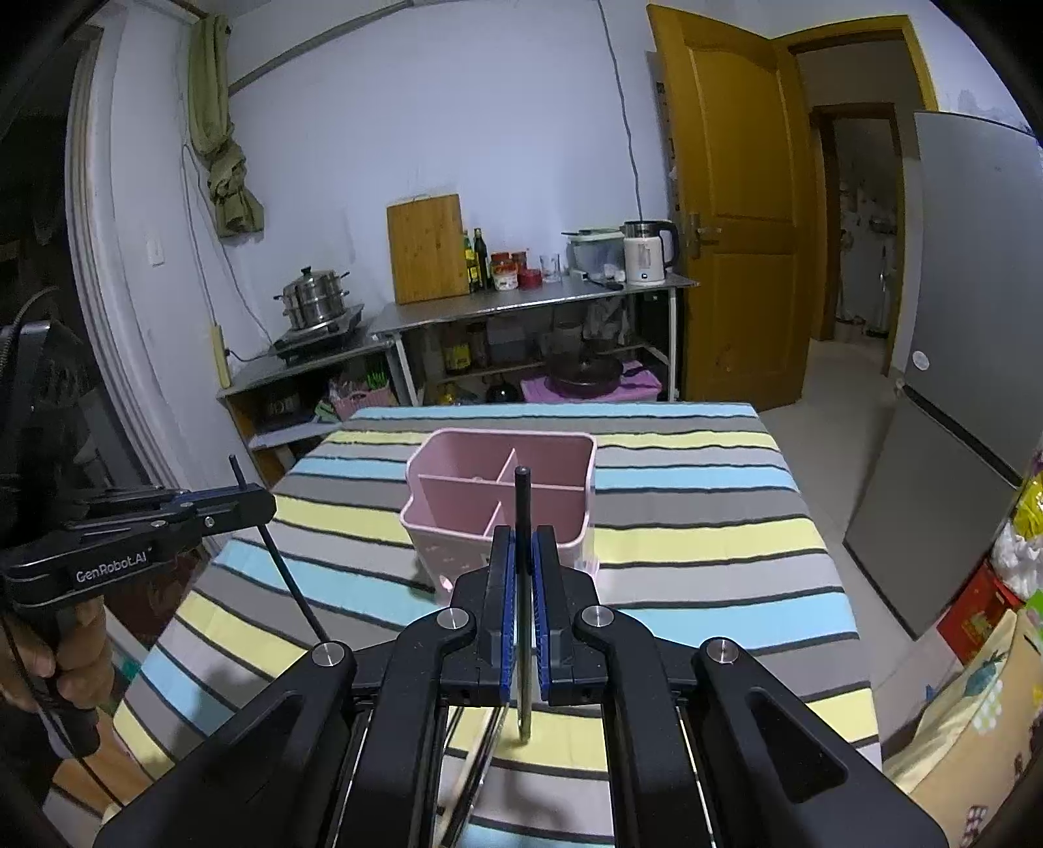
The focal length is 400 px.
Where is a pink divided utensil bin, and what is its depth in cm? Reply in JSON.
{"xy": [443, 496], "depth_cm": 33.0}
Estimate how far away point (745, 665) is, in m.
0.054
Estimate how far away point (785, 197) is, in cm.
125.0
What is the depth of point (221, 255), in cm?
121.0
